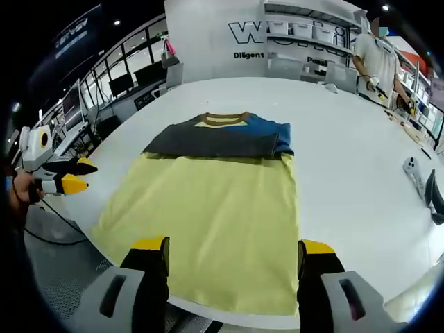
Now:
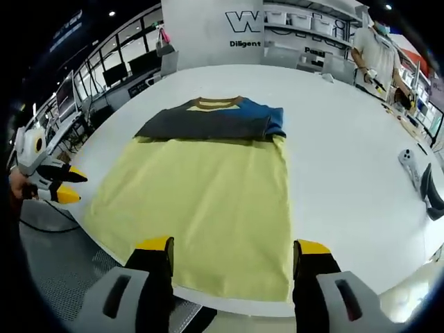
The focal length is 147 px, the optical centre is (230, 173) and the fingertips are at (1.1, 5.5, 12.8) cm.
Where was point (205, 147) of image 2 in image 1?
[214, 165]
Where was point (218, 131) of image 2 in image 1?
[226, 149]
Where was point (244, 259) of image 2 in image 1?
[254, 276]
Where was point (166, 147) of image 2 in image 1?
[176, 164]
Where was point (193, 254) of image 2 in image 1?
[206, 272]
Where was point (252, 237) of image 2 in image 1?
[263, 256]
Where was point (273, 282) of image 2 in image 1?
[282, 298]
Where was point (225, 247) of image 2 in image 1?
[236, 265]
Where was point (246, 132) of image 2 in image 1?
[255, 150]
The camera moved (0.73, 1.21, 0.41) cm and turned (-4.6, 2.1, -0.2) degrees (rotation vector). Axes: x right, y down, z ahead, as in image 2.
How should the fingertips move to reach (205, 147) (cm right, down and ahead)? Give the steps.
Match in image 1: (214, 165)
Lens distortion: small
Corrected for the turn = (214, 165) rotated by (4.6, -2.1, 0.2) degrees = (208, 153)
Parallax in y = 153 − 147 = 6 px, too small to triangulate
Estimated depth ≈ 26.3 cm
Right of the camera ≈ -4.5 cm
Down from the camera ≈ -4.8 cm
From the fingertips = (right, down, depth) − fingertips = (-4.5, -4.8, 26.3) − (1.1, 5.5, 12.8) = (-5.6, -10.3, 13.5) cm
Between the fingers? no
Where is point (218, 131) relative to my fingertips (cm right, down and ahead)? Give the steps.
Match in image 1: (226, 149)
Lens distortion: small
Corrected for the turn = (226, 149) rotated by (4.6, -2.1, 0.2) degrees = (221, 137)
Parallax in y = 137 − 131 = 6 px, too small to triangulate
Estimated depth ≈ 28.1 cm
Right of the camera ≈ -2.4 cm
Down from the camera ≈ -8.4 cm
From the fingertips = (right, down, depth) − fingertips = (-2.4, -8.4, 28.1) − (1.1, 5.5, 12.8) = (-3.5, -13.9, 15.3) cm
Between the fingers? no
